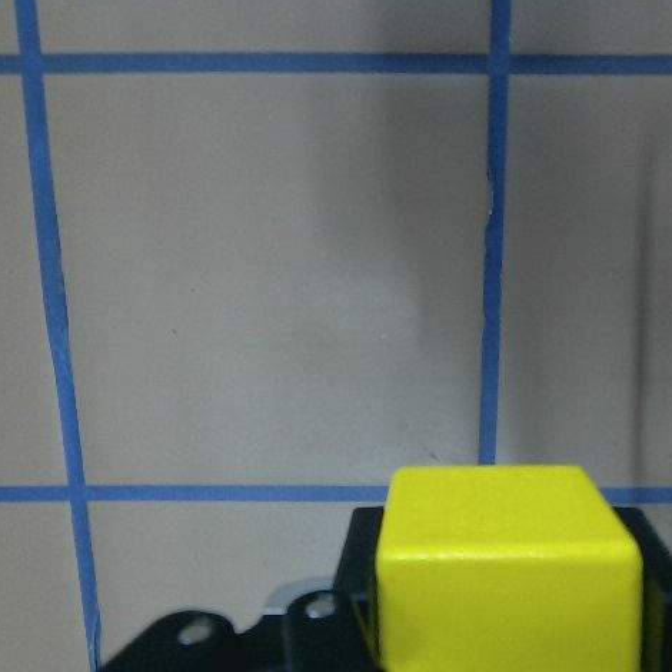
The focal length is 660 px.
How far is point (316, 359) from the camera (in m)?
0.372
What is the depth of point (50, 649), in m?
0.403
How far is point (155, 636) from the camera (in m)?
0.103
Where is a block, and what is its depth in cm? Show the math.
Pixel: (509, 565)
Endpoints: (376, 569), (641, 569)
Size in the image = 641 - 376 = 265 px
Physical size ≈ 4.9 cm
Distance = focal length · physical size / size in the image = 660 · 4.9 / 265 = 12.2 cm
